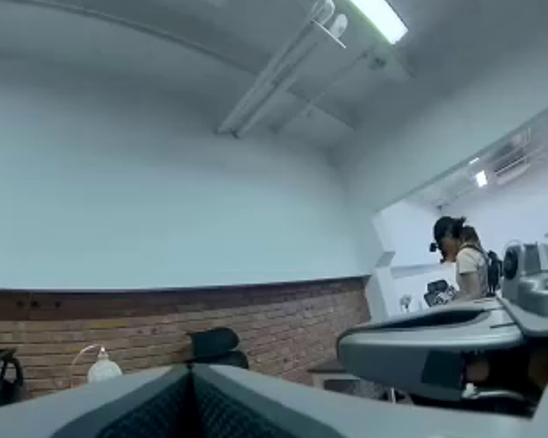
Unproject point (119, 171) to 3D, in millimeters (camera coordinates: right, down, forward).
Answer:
(-939, -318, 1469)

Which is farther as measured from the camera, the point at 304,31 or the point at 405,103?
the point at 405,103

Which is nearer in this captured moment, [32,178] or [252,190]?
[32,178]

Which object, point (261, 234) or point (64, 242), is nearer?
point (64, 242)

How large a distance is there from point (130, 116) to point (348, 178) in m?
2.757

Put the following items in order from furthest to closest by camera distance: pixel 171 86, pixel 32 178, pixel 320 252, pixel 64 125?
pixel 320 252
pixel 171 86
pixel 64 125
pixel 32 178

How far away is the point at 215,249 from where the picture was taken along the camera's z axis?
174.2 centimetres

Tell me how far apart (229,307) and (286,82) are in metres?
1.950

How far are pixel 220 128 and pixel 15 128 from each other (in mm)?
1632

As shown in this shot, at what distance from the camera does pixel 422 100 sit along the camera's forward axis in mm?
3035

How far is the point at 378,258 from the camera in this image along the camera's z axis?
10.483 ft

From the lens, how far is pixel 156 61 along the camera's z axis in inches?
73.03

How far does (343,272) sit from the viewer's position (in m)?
2.757

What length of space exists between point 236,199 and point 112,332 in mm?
1330

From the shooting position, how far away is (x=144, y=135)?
5.680ft

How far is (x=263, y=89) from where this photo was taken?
2299mm

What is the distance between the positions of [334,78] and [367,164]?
120.5 cm

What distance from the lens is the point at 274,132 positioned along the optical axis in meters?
3.010

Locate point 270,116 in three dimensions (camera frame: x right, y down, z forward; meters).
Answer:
(-0.007, -1.118, 2.895)

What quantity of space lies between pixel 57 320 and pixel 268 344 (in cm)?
143.1

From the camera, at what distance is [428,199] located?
16.971ft

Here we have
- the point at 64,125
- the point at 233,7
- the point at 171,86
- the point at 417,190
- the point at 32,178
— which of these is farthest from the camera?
the point at 417,190

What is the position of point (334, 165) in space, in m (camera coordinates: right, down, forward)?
(0.830, -0.720, 3.759)
